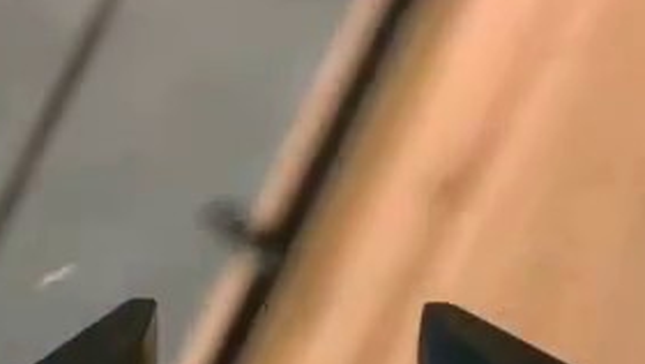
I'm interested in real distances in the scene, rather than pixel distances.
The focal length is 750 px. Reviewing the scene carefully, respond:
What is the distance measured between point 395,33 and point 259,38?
1223 millimetres

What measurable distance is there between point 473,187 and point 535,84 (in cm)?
7.7

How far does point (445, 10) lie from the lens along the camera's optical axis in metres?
0.540

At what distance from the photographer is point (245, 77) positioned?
1.718 metres

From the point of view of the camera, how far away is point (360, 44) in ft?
1.806

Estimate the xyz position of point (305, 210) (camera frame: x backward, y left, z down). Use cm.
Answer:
(-53.3, 1.4, 2.1)

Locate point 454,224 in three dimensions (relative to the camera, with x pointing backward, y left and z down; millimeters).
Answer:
(-489, -83, 28)

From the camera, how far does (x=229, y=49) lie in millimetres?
1767

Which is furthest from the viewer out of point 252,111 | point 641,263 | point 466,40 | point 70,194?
point 70,194

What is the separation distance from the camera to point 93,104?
191.9cm

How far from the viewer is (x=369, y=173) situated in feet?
1.723

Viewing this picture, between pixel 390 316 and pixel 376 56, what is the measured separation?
0.185 m

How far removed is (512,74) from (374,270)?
0.156m

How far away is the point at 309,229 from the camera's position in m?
0.530

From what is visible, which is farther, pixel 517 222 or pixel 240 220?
pixel 240 220

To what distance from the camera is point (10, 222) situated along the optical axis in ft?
6.304

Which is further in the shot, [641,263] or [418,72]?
[418,72]

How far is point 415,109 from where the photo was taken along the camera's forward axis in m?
0.525

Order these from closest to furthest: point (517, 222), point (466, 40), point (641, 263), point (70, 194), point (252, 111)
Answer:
point (641, 263), point (517, 222), point (466, 40), point (252, 111), point (70, 194)

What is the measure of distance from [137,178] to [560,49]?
1408 mm

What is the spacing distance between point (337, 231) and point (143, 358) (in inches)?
17.13

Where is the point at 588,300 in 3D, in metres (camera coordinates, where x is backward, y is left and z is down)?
(-0.441, -0.149, 0.068)

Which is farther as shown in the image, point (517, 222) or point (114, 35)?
point (114, 35)
